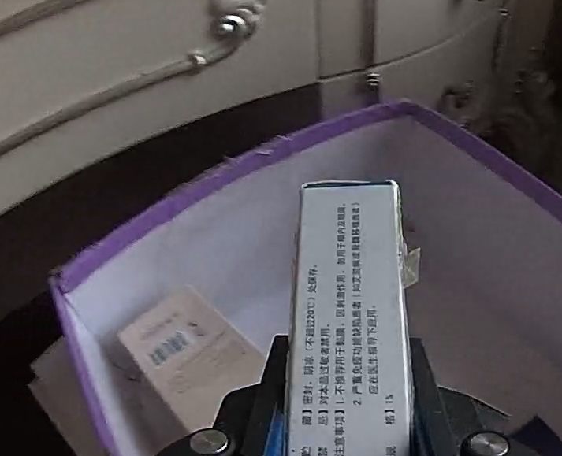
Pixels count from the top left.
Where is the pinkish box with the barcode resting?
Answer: It is lying inside the open bin, to the left of the upright white box.
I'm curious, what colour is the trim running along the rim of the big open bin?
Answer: Purple
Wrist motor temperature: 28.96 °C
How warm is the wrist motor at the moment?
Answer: The wrist motor is at 28.96 °C.
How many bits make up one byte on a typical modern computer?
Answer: Eight bits
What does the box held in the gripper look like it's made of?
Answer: It seems to be made of thin printed cardboard.
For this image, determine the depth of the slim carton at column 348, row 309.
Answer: 0.102 metres
